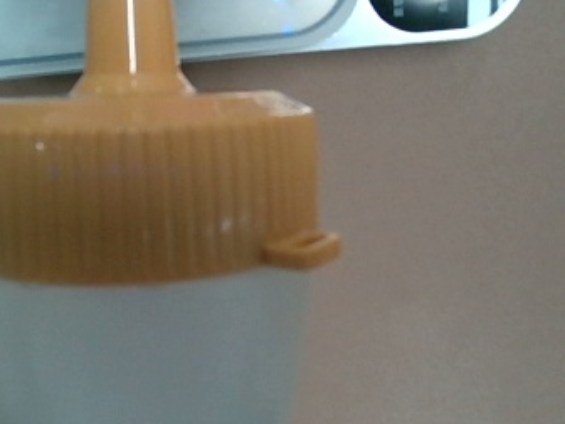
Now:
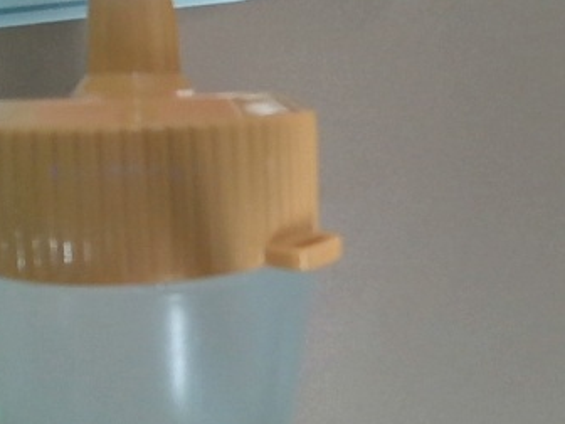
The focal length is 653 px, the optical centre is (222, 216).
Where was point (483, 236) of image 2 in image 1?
out of view
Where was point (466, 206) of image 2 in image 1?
out of view
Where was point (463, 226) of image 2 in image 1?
out of view
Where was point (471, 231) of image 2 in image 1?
out of view
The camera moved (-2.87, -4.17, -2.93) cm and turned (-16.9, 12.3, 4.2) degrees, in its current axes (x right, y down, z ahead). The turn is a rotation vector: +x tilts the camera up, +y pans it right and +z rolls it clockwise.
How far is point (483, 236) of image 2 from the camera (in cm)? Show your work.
Match in image 1: out of view, so can't triangulate
Depth ≈ 33.6 cm
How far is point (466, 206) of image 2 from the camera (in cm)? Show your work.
Match in image 1: out of view, so can't triangulate
Depth ≈ 32.2 cm
